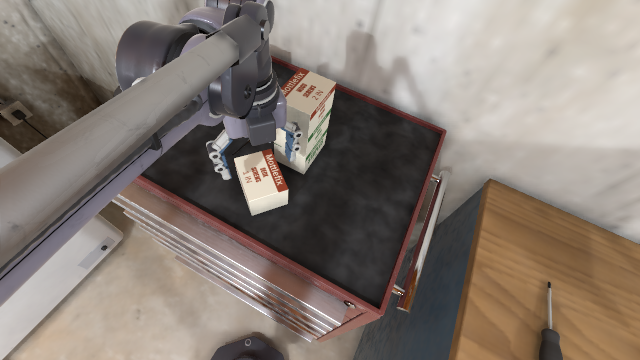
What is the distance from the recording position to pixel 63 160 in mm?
66

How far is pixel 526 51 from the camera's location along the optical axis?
489 mm

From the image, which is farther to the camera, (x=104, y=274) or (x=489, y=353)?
(x=104, y=274)

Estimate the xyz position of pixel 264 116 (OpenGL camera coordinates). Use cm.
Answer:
(-6.5, 7.4, -32.3)

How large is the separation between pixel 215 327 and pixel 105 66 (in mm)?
1275

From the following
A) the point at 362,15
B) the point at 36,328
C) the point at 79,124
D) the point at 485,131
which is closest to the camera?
the point at 79,124

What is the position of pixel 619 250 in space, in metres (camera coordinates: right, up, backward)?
(0.695, -0.164, -0.643)

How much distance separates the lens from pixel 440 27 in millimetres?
523

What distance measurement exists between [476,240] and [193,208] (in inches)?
23.52

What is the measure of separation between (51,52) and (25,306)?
1.110 meters

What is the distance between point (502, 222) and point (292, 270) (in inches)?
20.03

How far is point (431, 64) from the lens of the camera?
0.581 meters

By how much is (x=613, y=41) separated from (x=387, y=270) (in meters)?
0.503

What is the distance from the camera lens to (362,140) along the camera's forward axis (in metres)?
0.631

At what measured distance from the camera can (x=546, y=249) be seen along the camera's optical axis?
62.3 cm

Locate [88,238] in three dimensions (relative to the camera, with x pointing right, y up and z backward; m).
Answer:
(-0.973, -0.246, -1.164)

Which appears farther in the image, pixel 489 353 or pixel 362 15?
pixel 362 15

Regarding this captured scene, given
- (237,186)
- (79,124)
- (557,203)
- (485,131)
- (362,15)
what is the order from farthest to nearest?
1. (557,203)
2. (485,131)
3. (362,15)
4. (237,186)
5. (79,124)

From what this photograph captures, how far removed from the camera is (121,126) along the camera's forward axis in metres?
0.079

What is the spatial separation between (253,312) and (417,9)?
1.295 m

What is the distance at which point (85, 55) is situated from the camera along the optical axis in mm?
1269

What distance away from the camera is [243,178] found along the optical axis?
479mm

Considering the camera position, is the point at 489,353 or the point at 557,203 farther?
the point at 557,203
